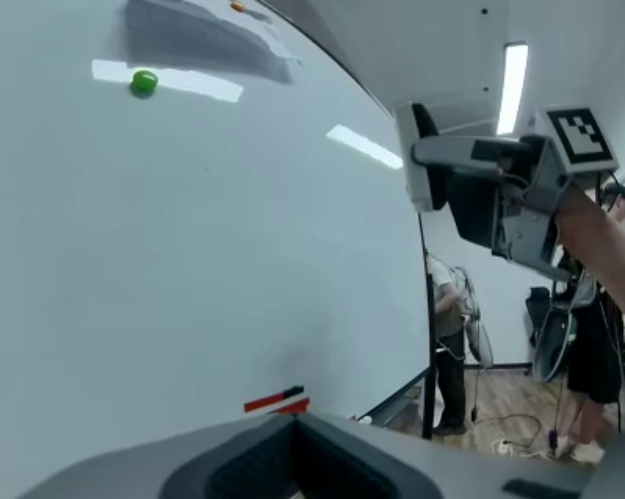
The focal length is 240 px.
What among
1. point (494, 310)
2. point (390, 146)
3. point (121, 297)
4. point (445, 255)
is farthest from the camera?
point (445, 255)

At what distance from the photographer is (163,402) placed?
0.155m

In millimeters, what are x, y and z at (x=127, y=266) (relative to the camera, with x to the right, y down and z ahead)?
(-158, 8, 169)

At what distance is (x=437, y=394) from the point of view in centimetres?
98.7

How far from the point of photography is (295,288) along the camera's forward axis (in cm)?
30.8

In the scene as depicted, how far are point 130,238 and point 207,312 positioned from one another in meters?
0.100

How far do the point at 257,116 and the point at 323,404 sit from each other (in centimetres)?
43.6

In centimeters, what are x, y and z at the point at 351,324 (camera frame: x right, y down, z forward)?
(6.9, 12.6, 38.6)

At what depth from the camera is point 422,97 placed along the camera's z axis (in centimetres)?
284.4

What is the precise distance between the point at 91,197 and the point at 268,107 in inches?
11.40

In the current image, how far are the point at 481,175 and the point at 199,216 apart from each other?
10.81 inches

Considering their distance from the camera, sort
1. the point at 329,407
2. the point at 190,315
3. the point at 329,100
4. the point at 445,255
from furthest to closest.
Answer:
the point at 445,255 > the point at 329,100 > the point at 329,407 > the point at 190,315

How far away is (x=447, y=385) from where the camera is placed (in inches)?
58.15

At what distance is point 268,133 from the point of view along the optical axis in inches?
13.38

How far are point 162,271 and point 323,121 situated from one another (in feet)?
1.383

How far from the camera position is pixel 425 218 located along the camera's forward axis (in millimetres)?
3885

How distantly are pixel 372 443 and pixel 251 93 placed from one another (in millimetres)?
427

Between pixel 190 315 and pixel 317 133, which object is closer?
pixel 190 315

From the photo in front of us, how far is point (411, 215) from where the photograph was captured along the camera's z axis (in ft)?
2.444

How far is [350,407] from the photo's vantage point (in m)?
0.338

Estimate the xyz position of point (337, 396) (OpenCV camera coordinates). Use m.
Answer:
(0.044, 0.228, 0.322)

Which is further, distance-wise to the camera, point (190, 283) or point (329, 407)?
point (329, 407)

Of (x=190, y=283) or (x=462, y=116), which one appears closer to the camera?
(x=190, y=283)
